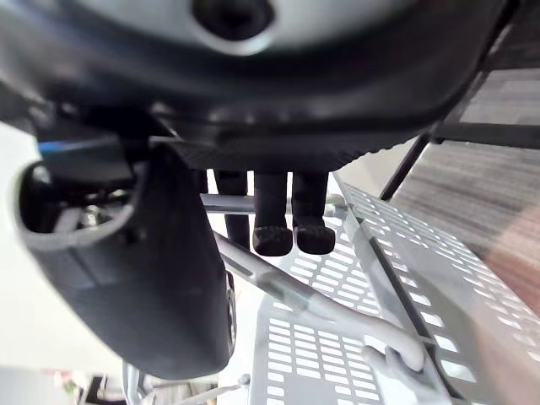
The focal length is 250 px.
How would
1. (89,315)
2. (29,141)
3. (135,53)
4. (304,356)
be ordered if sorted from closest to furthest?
(135,53)
(89,315)
(304,356)
(29,141)

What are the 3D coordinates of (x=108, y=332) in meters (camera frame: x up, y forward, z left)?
(-0.033, 0.067, 0.044)

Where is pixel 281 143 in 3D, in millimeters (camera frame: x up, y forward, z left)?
(15, 60, -2)

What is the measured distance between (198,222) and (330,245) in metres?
0.07

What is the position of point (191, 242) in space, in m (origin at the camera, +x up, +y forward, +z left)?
(-0.010, 0.071, 0.023)

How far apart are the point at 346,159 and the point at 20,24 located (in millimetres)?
72

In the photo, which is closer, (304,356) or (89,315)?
(89,315)

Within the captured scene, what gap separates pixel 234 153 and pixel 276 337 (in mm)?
305

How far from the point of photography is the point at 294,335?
1.074 feet

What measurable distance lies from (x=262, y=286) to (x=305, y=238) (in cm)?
3.3

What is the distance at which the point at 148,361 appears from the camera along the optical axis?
0.08 metres

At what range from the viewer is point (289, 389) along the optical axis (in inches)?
10.61

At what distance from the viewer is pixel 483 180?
683mm

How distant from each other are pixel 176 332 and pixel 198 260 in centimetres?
2.3

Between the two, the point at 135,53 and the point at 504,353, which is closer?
the point at 135,53

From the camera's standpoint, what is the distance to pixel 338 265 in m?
0.32

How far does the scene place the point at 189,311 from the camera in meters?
0.07

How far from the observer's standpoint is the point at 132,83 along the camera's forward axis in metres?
0.04

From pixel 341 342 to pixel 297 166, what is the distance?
1.078 feet

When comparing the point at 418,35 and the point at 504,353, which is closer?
the point at 418,35

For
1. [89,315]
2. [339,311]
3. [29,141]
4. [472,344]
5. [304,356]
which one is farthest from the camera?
[29,141]

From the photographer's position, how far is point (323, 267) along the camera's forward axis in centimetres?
31.8

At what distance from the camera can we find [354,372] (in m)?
0.32
